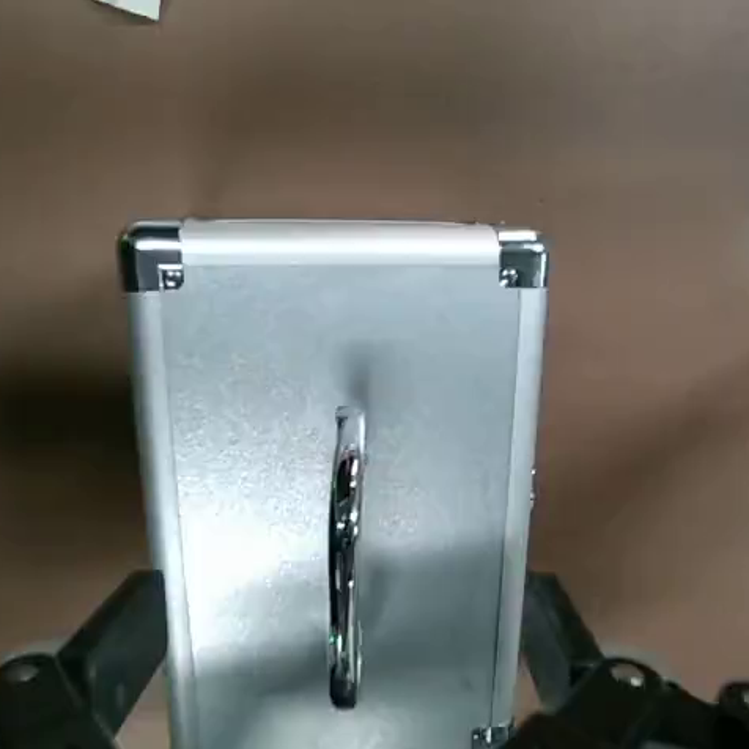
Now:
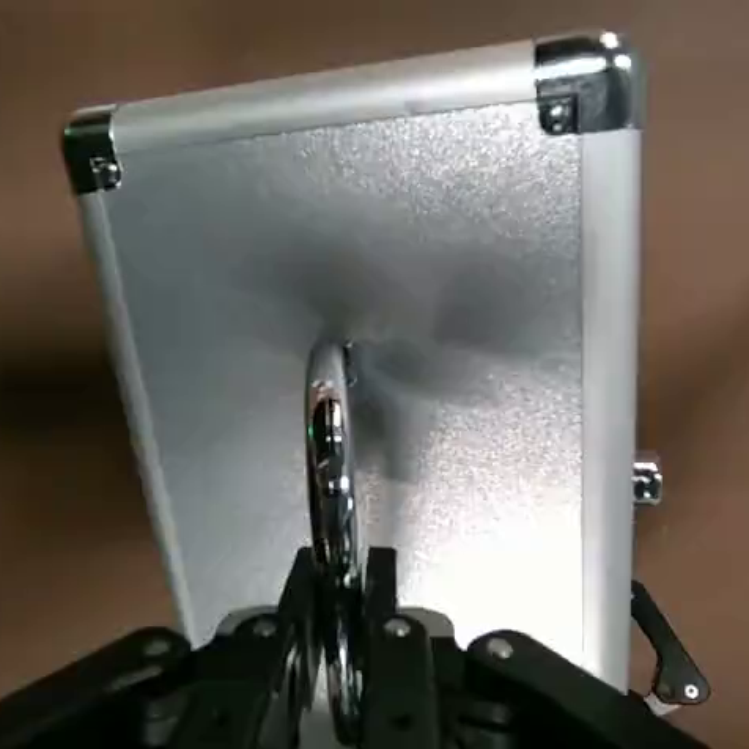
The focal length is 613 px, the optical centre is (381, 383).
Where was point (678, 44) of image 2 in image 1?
[641, 175]
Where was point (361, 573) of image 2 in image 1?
moved
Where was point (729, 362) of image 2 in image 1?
[666, 455]
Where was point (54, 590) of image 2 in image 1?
[17, 608]
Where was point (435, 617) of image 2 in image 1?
moved
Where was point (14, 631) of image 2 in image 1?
out of view
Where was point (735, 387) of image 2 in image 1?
[670, 478]
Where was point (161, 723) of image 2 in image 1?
on the gripper
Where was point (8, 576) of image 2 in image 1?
out of view
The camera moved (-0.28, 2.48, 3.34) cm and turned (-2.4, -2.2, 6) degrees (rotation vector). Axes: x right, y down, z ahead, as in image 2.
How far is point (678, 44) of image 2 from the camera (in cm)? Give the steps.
Match in image 1: (641, 175)
Lens distortion: small
Without the rotation = (641, 175) rotated by (2.4, 2.2, -6) degrees = (648, 114)
Disparity in y = 114 − 44 = 70 px
Pixels from centre = 114 − 383 = -269 px
Depth = (focal length × move down − pixels from centre × move ahead) / disparity = (613 × 2.48 − (-269) × 3.34) / 70 = (1520.24 − (-898.46)) / 70 = 2418.7 / 70 = 34.6 cm
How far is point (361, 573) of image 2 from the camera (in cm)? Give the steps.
Match in image 1: it moved, so can't triangulate
Estimated depth ≈ 13.1 cm
